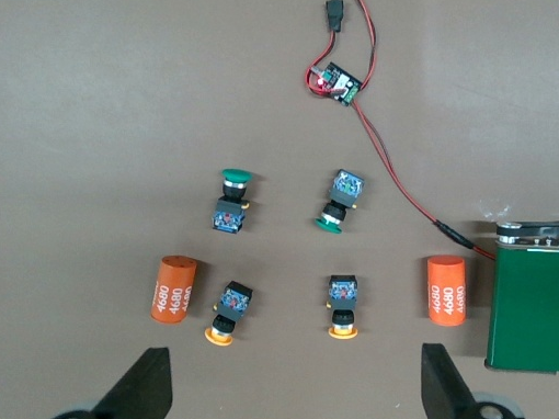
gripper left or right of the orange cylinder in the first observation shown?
right
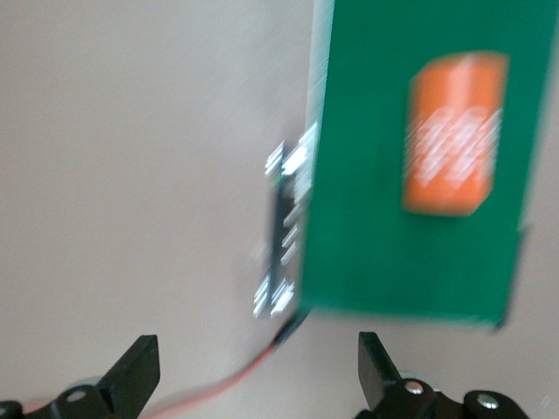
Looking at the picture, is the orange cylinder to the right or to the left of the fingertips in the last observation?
right
